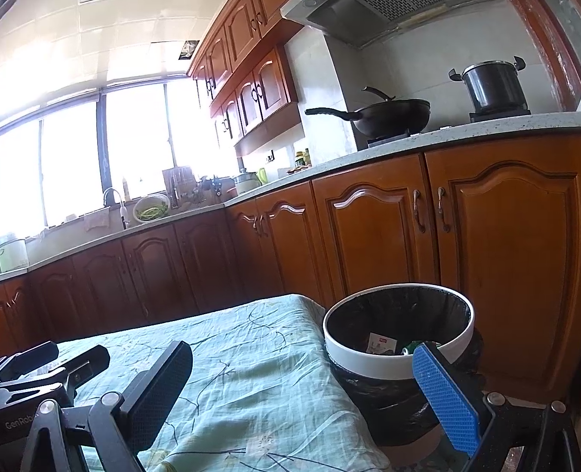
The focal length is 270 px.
Q: distance from camera to the spot at (373, 230)? In centimeters, please. A rough figure will do. Format: JSON
A: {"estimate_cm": 76}
Q: I'd like the distance from the camera to the spot at (280, 449). In centimeters, please. A rough figure will do. Format: JSON
A: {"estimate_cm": 16}
Q: Compute the depth of the spot at (96, 373) in camera coordinates. In centimeters, please. A rough figure will do. Format: JSON
A: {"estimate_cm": 11}
Q: What distance separates the spot at (337, 83) from the camera? In centimeters, please. A rough figure will do. Format: JSON
A: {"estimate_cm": 106}
